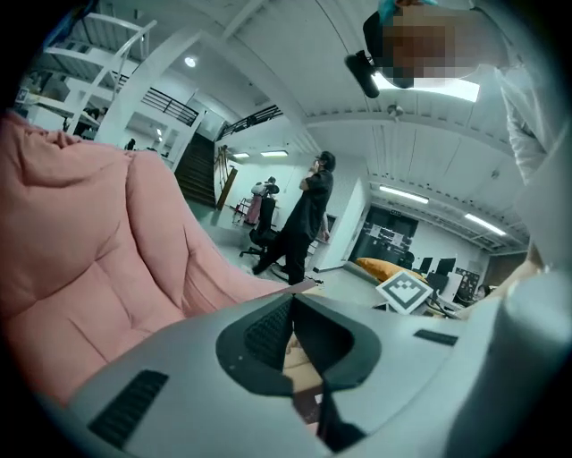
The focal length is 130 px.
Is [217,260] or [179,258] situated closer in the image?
[179,258]

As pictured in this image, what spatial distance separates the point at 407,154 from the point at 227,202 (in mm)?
6122

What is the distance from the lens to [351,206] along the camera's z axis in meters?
2.970

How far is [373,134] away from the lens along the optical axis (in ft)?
6.311

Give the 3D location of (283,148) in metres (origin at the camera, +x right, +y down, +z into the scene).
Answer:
(-0.170, -2.572, 3.953)

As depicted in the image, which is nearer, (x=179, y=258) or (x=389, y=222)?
(x=179, y=258)

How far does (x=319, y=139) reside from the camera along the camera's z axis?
2.712 m

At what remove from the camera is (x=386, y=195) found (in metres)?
3.651

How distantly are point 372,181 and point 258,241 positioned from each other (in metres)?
3.303

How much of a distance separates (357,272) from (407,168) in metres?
3.330

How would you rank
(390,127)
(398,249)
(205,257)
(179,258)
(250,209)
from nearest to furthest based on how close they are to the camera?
(179,258), (205,257), (390,127), (250,209), (398,249)

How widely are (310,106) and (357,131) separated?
98.6cm

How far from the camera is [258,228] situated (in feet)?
6.390

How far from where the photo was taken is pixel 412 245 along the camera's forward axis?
3.661 meters

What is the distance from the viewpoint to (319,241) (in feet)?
8.823

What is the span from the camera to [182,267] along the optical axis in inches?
11.36

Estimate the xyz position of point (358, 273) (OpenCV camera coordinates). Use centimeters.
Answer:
(229.1, 145.1, 404.5)
